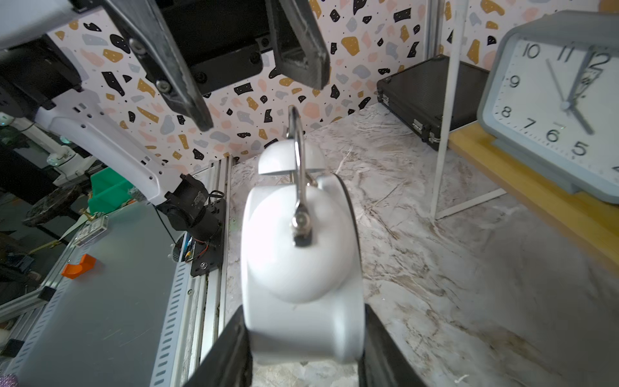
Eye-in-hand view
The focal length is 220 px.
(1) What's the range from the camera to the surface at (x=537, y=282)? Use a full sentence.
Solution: From the viewpoint of this photo, the surface at (x=537, y=282) is 0.284 metres away.
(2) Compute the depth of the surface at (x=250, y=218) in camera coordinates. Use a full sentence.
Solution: Judging by eye, the surface at (x=250, y=218) is 0.080 metres from the camera.
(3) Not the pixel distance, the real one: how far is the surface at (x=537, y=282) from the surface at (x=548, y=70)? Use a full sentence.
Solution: A string stretched from the surface at (x=537, y=282) to the surface at (x=548, y=70) would measure 0.249 metres.
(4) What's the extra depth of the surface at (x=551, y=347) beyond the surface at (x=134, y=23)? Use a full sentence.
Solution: The additional distance from the camera to the surface at (x=551, y=347), beyond the surface at (x=134, y=23), is 0.148 metres.
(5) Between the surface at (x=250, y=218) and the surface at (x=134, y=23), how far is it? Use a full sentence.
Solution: A string stretched from the surface at (x=134, y=23) to the surface at (x=250, y=218) would measure 0.097 metres.
